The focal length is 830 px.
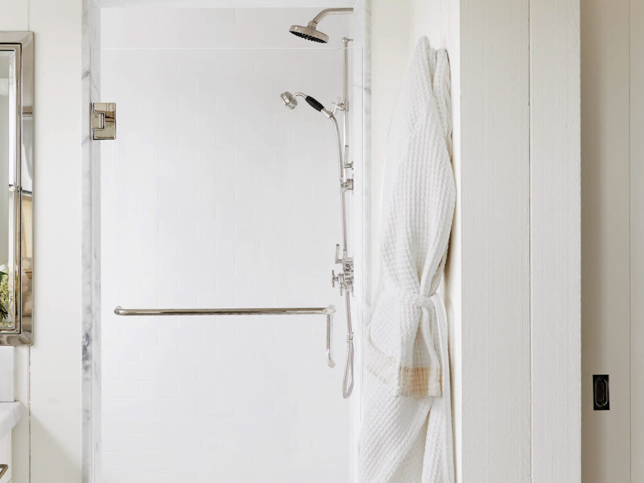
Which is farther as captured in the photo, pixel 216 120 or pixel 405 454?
pixel 216 120

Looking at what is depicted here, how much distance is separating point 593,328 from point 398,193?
1.68 feet

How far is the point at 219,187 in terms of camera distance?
11.1 ft

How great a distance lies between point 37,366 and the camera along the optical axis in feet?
7.38

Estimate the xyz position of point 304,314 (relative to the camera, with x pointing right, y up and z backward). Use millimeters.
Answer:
(-77, -298, -3387)

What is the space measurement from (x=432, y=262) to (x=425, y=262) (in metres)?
0.02

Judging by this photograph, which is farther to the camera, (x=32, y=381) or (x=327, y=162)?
(x=327, y=162)

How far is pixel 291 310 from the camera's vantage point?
128 inches

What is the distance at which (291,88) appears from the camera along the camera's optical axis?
11.3 feet

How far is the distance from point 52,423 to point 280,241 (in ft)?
4.63

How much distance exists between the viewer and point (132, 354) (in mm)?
3398

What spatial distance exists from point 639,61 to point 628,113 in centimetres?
11

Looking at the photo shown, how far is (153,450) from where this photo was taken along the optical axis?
342 cm

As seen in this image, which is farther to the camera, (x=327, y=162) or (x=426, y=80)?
(x=327, y=162)

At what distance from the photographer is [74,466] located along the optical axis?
7.36 ft

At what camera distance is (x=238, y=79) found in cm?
341

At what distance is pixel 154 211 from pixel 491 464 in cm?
200

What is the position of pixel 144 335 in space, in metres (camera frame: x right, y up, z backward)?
(-0.75, -0.40, -3.41)

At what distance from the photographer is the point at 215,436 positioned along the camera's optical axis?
343 cm

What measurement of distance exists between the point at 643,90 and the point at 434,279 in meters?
0.60

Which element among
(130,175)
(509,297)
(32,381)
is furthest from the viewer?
(130,175)

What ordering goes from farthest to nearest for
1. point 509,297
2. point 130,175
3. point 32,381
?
point 130,175 → point 32,381 → point 509,297

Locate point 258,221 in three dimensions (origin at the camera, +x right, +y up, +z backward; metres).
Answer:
(-0.27, 0.08, -3.42)
